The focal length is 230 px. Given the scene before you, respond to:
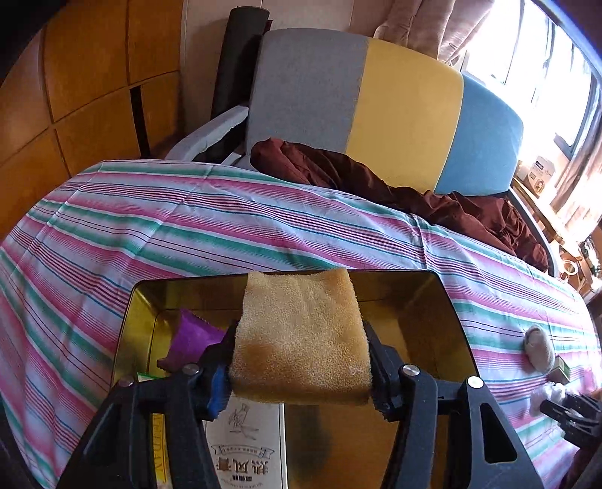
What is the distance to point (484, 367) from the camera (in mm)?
185

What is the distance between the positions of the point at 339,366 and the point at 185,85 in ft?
4.494

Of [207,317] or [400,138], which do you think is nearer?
[207,317]

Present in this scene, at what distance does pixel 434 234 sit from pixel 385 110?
57.6 centimetres

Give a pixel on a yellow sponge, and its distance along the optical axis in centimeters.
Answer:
(301, 339), 8.6 centimeters

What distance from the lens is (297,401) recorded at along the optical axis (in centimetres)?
7.6

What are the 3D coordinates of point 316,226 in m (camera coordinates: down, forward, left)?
(-0.046, 0.291, -0.021)

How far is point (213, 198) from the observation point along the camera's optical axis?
0.311m

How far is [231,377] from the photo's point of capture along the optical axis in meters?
0.076

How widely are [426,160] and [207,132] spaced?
29.13 inches

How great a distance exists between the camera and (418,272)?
0.630ft

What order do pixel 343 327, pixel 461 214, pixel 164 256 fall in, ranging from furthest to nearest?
pixel 461 214 > pixel 164 256 > pixel 343 327

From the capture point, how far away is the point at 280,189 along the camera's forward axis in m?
0.326

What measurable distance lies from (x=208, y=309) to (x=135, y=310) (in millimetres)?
69

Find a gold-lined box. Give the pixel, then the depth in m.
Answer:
(433, 320), 0.194 m

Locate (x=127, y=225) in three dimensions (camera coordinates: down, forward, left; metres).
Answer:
(-0.055, 0.262, 0.247)

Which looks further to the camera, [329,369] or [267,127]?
[267,127]

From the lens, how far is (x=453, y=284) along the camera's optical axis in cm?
26.3

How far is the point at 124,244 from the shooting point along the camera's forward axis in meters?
0.239
